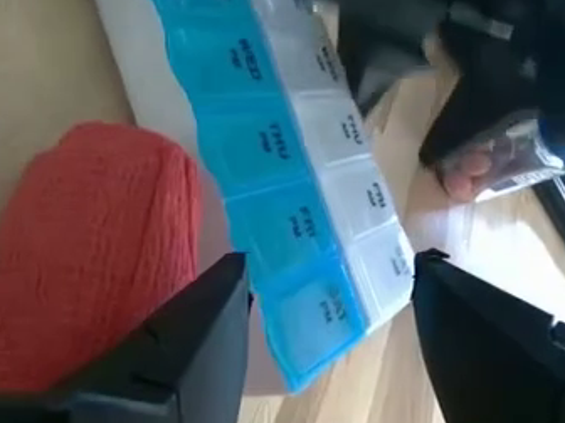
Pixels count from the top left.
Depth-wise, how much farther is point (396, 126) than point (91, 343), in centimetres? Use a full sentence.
The front-to-back separation from point (91, 343) back to point (396, 126) is 21.6 cm.
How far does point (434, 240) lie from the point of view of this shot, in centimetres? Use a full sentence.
From where the picture was taken, point (434, 240) is about 30.6 cm away.
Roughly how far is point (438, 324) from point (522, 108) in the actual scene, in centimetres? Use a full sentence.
A string stretched from point (438, 324) to point (522, 108) would measure 16.8 cm.
